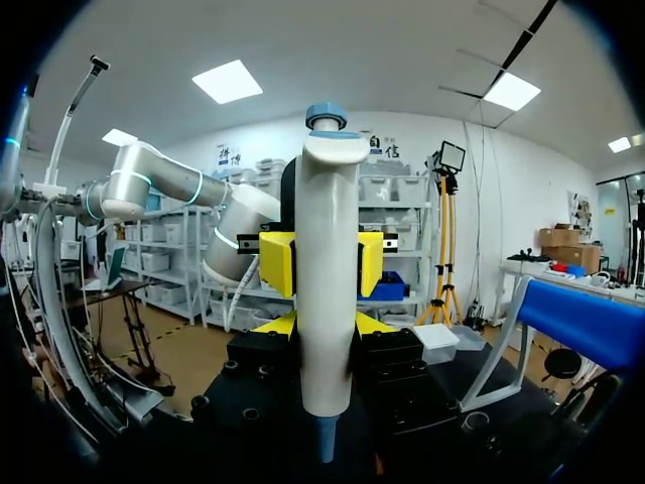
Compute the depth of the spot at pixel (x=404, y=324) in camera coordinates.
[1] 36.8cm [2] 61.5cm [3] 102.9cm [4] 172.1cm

[4] 172.1cm

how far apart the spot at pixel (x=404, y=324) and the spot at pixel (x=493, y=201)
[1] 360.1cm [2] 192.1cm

[2] 192.1cm

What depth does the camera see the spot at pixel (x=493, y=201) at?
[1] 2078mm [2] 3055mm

[1] 2078mm

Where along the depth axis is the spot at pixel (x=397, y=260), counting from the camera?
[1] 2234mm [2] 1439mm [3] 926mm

[1] 2234mm

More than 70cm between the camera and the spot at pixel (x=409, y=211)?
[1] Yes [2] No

[1] Yes

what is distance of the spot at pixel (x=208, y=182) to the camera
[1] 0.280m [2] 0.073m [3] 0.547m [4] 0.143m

[3] 0.547m

